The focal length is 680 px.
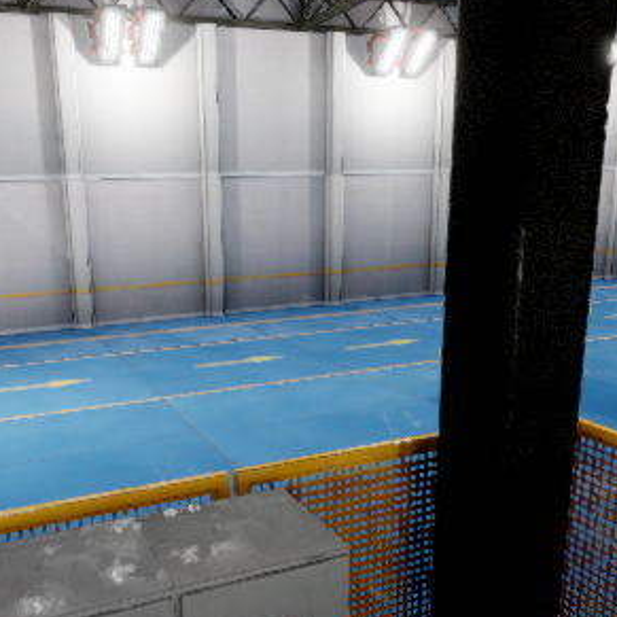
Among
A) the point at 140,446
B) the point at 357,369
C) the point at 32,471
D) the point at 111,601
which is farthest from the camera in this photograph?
the point at 357,369

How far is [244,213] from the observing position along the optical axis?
797 inches

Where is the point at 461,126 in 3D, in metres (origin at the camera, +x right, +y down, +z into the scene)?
(0.61, -0.74, 2.98)

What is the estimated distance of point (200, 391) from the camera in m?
12.3

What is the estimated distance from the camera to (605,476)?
873 centimetres

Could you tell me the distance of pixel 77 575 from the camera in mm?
2263

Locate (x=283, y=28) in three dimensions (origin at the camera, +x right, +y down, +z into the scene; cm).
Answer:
(-85, -787, 2000)

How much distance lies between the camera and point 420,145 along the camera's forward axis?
22808mm

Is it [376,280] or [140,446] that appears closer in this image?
[140,446]

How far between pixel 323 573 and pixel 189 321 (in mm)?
17179

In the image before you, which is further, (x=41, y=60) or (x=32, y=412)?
(x=41, y=60)

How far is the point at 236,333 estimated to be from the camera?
1744cm

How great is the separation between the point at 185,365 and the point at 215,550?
1190 cm

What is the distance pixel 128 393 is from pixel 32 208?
7.80 meters

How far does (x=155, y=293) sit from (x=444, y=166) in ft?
34.0

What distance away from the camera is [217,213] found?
19.6 m

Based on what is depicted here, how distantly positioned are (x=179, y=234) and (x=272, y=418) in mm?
9974

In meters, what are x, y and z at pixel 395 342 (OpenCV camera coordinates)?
(1.96, 0.86, 16.38)

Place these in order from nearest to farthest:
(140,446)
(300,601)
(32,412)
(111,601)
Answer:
(111,601) → (300,601) → (140,446) → (32,412)

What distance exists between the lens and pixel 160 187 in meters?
18.9

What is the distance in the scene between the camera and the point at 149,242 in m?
19.0

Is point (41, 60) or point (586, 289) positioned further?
point (41, 60)

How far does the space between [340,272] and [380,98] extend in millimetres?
5437
